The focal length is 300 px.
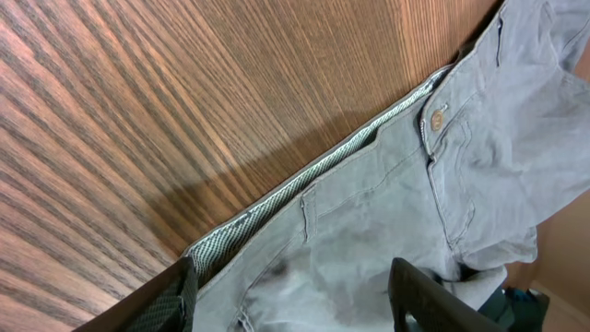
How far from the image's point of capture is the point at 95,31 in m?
0.096

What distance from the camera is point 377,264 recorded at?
0.232 metres

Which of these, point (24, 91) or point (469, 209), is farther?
point (469, 209)

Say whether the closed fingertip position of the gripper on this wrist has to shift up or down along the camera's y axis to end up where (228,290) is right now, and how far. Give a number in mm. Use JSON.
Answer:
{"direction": "down", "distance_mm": 31}

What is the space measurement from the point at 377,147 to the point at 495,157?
0.168m

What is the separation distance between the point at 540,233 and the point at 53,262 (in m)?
0.941

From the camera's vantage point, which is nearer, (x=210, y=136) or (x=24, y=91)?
(x=24, y=91)

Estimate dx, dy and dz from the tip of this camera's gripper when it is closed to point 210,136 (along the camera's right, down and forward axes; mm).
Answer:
(-37, -47, 37)

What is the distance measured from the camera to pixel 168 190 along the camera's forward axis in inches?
5.14

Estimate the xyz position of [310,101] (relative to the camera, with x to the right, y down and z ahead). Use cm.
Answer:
(0.8, -3.4, 15.8)

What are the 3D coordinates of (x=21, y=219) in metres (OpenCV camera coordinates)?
(-0.096, 0.018, 0.103)

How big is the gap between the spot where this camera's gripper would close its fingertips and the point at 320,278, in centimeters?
11.3

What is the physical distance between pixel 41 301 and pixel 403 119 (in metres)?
0.211

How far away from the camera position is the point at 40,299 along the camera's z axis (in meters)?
0.117

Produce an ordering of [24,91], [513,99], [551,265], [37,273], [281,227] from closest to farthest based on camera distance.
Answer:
[24,91] < [37,273] < [281,227] < [513,99] < [551,265]

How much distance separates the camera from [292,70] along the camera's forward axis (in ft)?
0.474

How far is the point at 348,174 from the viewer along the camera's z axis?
0.188 meters

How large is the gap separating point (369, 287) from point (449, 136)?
135 millimetres

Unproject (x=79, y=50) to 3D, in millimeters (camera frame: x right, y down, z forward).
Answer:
(-69, -37, 95)

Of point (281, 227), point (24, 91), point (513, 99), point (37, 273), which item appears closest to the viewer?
point (24, 91)

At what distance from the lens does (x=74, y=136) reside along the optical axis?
0.103 meters

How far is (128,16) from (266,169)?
0.288 feet

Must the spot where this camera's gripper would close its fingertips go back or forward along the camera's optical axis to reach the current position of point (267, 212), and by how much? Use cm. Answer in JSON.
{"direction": "forward", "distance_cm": 6.8}

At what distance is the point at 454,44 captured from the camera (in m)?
0.215

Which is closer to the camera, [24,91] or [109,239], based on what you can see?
[24,91]

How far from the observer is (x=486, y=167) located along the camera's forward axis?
287 mm

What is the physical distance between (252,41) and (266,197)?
7.7cm
